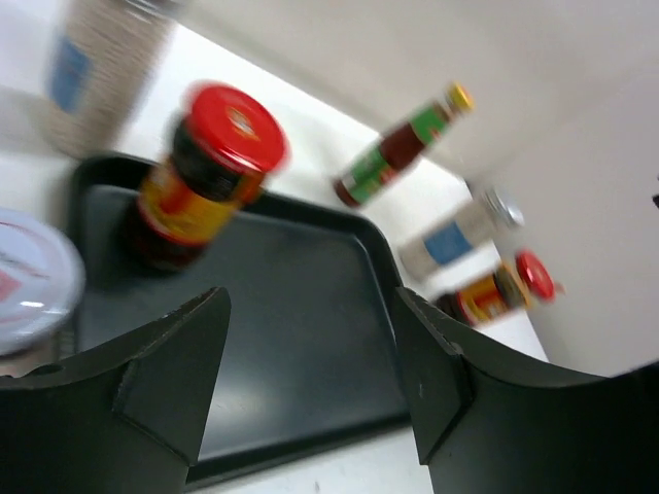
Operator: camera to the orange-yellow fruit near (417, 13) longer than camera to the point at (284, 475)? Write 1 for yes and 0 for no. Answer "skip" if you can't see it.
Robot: skip
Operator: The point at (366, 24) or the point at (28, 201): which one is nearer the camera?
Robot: Going with the point at (28, 201).
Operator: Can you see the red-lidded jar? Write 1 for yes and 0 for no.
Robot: 1
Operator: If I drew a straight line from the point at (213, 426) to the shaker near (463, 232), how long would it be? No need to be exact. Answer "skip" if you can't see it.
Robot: Estimated: 35 centimeters.
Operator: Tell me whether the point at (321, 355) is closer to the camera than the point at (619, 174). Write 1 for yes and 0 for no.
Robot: 1
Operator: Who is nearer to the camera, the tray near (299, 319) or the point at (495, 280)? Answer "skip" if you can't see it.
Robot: The tray near (299, 319) is nearer the lens.
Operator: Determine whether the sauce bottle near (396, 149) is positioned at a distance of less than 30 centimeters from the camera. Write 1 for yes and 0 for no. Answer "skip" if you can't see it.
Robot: 0
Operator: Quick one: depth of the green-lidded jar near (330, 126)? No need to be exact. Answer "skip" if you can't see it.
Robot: skip
